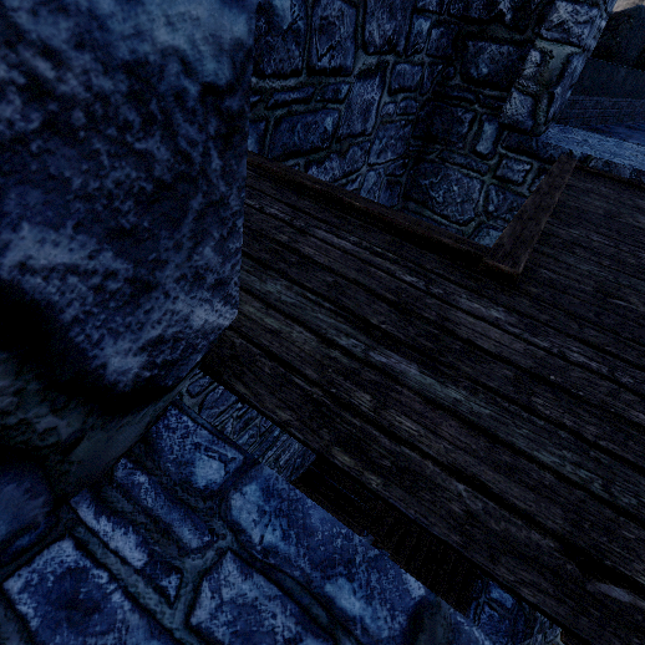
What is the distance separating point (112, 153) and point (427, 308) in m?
1.29

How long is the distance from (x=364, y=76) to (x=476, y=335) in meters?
3.56

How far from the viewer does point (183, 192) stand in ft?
2.25

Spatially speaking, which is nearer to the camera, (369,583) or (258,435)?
(369,583)

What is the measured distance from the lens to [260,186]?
2.24m

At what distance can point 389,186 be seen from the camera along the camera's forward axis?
6004mm

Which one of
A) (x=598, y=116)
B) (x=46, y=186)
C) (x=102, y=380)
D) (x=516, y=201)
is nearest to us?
(x=46, y=186)

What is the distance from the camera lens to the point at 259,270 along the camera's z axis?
1.58 m

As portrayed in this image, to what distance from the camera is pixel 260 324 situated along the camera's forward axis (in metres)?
1.34

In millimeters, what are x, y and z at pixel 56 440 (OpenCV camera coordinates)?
(-473, 208, 718)

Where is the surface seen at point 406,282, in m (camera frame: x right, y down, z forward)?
(0.37, -0.18, 1.76)

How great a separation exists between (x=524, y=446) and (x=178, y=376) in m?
0.97

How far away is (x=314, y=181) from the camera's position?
235 centimetres

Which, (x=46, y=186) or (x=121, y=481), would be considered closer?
(x=46, y=186)

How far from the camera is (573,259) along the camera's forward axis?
2255 millimetres

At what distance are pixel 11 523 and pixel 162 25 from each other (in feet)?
2.84

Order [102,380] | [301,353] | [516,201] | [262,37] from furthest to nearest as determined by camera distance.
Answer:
[516,201] > [262,37] > [301,353] > [102,380]

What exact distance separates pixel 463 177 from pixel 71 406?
641cm

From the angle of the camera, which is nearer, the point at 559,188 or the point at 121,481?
the point at 121,481

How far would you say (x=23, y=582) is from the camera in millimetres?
731

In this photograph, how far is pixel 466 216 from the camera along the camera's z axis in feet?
20.7

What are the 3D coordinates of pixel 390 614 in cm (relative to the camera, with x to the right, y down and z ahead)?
(13, 56, 80)

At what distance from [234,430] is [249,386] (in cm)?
461
